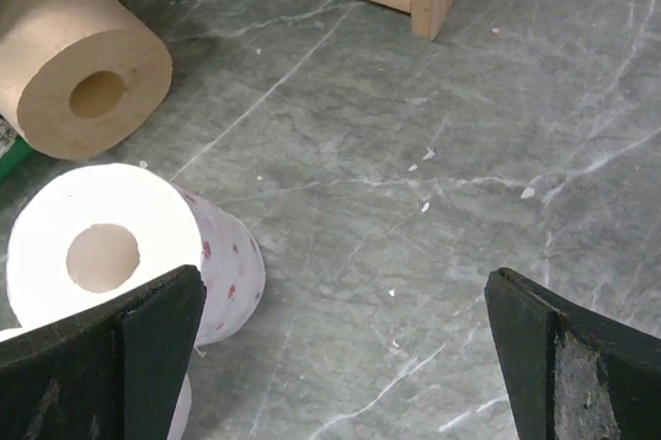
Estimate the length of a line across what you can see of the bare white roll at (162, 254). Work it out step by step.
Physical span ≈ 14.9 cm
Edge pixels: (10, 239), (263, 265)
Span in the image = sqrt((263 - 10)^2 + (265 - 239)^2) = 254 px
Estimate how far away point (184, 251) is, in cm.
25.0
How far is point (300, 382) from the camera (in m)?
0.34
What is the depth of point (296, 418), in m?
0.34
